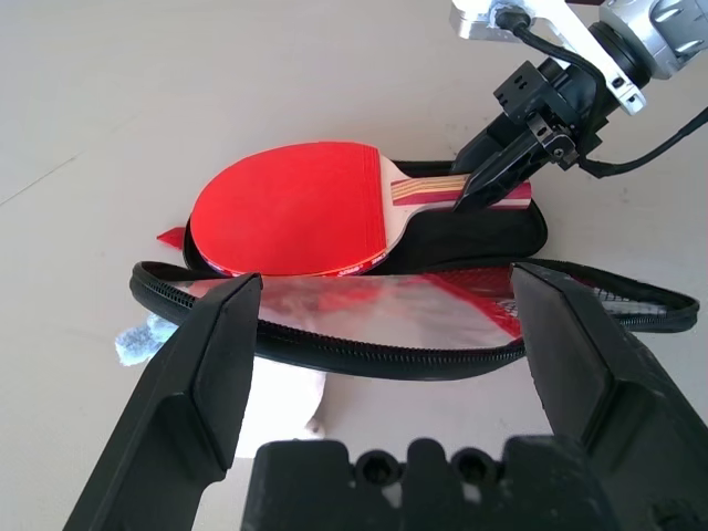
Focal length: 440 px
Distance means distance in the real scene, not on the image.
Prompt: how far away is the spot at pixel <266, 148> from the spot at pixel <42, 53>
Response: Just about 0.391 m.

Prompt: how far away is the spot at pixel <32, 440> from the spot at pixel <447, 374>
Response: Just about 0.238 m.

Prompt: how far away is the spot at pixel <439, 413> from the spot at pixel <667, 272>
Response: Just about 0.209 m.

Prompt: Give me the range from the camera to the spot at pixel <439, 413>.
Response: The camera is 0.252 m from the spot at pixel <439, 413>.

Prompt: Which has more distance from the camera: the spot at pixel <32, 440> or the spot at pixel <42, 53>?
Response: The spot at pixel <42, 53> lies farther out.

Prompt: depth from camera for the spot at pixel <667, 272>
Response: It's 0.320 m away.

